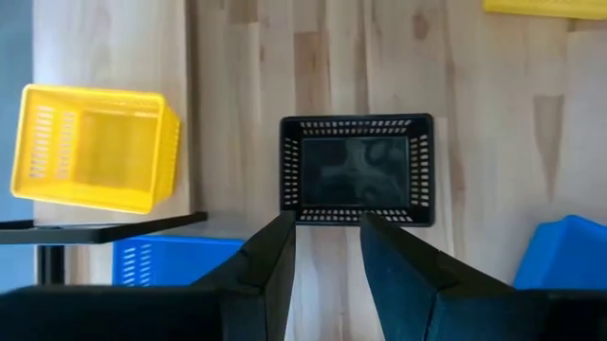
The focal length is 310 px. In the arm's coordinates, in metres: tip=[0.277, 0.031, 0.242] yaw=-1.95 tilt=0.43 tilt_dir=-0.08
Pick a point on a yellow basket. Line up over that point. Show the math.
Yellow basket: at (96, 150)
Going straight down, the gripper lands at: (345, 203)
Offset right in the picture: about -0.286 m
Offset up in the picture: about 0.065 m
Picture right, in the arm's axes = (cos(yaw), sin(yaw)) = (cos(-1.95), sin(-1.95)) = (-0.370, -0.929)
Picture up, in the arm's axes = (-sin(yaw), cos(yaw)) = (0.929, -0.370)
Move = offset right * picture right + offset up * picture up = -0.286 * (-0.370, -0.929) + 0.065 * (0.929, -0.370) = (0.166, 0.242) m
Target = tip + move = (0.277, 0.031) + (0.166, 0.242) = (0.443, 0.273) m
Length of the move = sqrt(0.166^2 + 0.242^2) = 0.293 m
Lined up already (within 0.02 m)? 0.293 >= 0.02, so no
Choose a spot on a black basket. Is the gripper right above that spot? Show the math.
Black basket: at (357, 159)
Going straight down, the gripper lands at: (345, 203)
Offset right in the picture: about 0.015 m
Offset up in the picture: about 0.051 m
Picture right, in the arm's axes = (cos(yaw), sin(yaw)) = (cos(-1.95), sin(-1.95)) = (-0.370, -0.929)
Picture up, in the arm's axes = (-sin(yaw), cos(yaw)) = (0.929, -0.370)
Move = offset right * picture right + offset up * picture up = 0.015 * (-0.370, -0.929) + 0.051 * (0.929, -0.370) = (0.042, -0.033) m
Target = tip + move = (0.277, 0.031) + (0.042, -0.033) = (0.319, -0.002) m
Length of the move = sqrt(0.042^2 + (-0.033)^2) = 0.053 m
Lined up (within 0.02 m)? 0.053 >= 0.02, so no
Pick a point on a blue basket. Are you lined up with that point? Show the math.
Blue basket: at (163, 260)
Going straight down, the gripper lands at: (345, 203)
Offset right in the picture: about -0.231 m
Offset up in the picture: about -0.072 m
Picture right, in the arm's axes = (cos(yaw), sin(yaw)) = (cos(-1.95), sin(-1.95)) = (-0.370, -0.929)
Picture up, in the arm's axes = (-sin(yaw), cos(yaw)) = (0.929, -0.370)
Move = offset right * picture right + offset up * picture up = -0.231 * (-0.370, -0.929) + (-0.072) * (0.929, -0.370) = (0.019, 0.241) m
Target = tip + move = (0.277, 0.031) + (0.019, 0.241) = (0.296, 0.272) m
Length of the move = sqrt(0.019^2 + 0.241^2) = 0.242 m
Lined up (within 0.02 m)? 0.242 >= 0.02, so no
